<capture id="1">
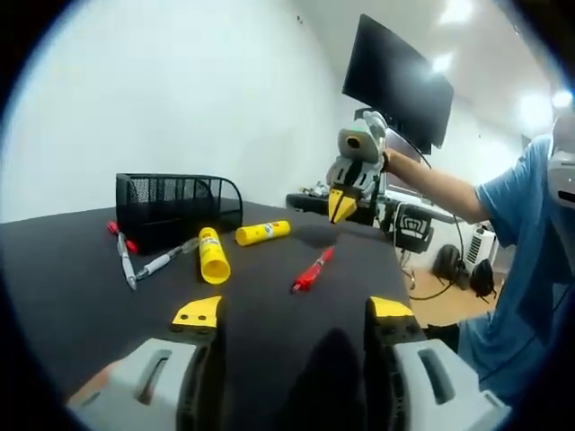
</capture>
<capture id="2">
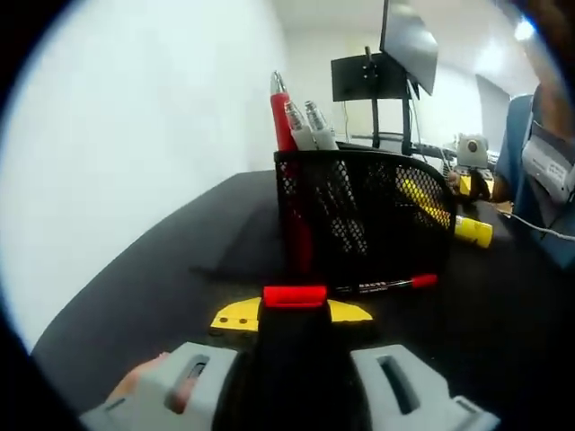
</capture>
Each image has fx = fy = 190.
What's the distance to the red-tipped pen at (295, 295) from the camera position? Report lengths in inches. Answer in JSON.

{"estimate_in": 4.8}

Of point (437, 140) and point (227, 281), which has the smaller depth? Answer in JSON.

{"estimate": "point (227, 281)"}

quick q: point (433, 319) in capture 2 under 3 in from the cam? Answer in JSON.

{"estimate": false}

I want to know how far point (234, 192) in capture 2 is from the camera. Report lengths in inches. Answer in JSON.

{"estimate_in": 16.7}

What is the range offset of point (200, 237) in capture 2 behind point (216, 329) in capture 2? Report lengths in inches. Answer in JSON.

{"estimate_in": 6.3}

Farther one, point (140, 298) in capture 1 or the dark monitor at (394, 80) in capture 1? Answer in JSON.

{"estimate": "dark monitor at (394, 80) in capture 1"}

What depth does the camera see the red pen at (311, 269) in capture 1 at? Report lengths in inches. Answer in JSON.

{"estimate_in": 8.9}

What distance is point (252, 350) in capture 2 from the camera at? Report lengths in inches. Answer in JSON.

{"estimate_in": 2.4}

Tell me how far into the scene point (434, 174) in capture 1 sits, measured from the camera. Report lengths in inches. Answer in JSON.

{"estimate_in": 12.0}

